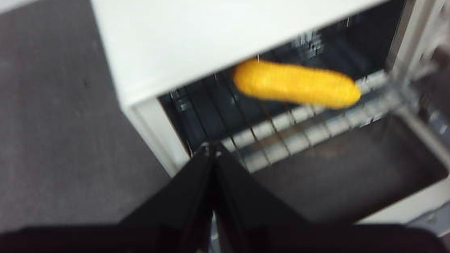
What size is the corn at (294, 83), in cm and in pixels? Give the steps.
Actual size ≈ 13.2 cm
Edges: (232, 75), (360, 93)
Apparent size = √((360 - 232)² + (93 - 75)²) = 129 px
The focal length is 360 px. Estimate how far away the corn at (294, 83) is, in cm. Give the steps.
Depth = focal length × actual size / apparent size = 360 × 13.2 / 129 = 36.8 cm
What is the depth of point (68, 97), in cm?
57.3
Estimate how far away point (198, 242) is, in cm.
9.3
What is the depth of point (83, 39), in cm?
64.5
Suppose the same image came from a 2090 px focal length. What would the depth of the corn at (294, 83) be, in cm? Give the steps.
Depth = focal length × actual size / apparent size = 2090 × 13.2 / 129 = 213.9 cm
